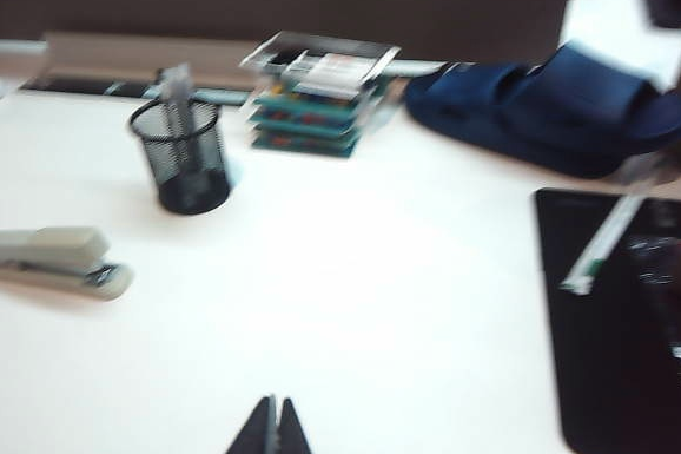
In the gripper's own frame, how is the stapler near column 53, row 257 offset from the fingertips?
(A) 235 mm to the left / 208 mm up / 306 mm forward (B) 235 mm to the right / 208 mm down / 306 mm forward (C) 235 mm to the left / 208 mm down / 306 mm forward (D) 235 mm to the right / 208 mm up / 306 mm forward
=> C
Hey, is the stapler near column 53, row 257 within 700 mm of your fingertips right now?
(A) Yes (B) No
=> A
